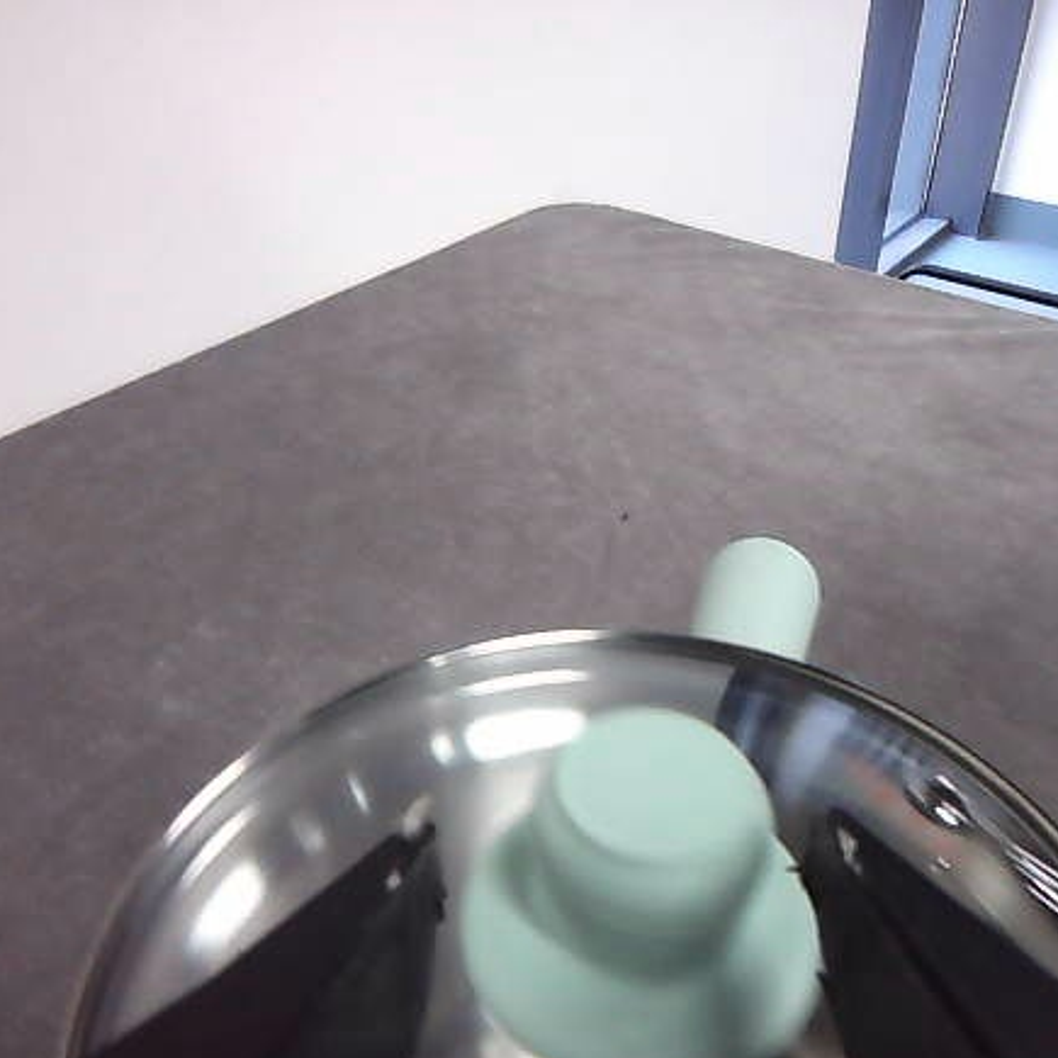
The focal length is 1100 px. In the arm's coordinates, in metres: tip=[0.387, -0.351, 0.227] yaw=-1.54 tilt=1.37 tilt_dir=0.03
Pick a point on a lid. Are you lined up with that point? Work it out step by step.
Lid: at (460, 730)
Spot straight below the gripper: (640, 999)
Gap right in the picture ≈ -0.032 m
Gap up in the picture ≈ 0.069 m
Picture right, in the arm's axes = (cos(yaw), sin(yaw)) = (cos(-1.54), sin(-1.54)) = (0.031, -1.000)
Picture up, in the arm's axes = (-sin(yaw), cos(yaw)) = (1.000, 0.031)
Move = gap right × picture right + gap up × picture up = -0.032 × (0.031, -1.000) + 0.069 × (1.000, 0.031) = (0.068, 0.034) m
New position = tip + move = (0.387, -0.351) + (0.068, 0.034) = (0.455, -0.317) m
Distance to move = √(0.068² + 0.034²) = 0.076 m
Lined up (within 0.02 m)? 0.076 ≥ 0.02, so no
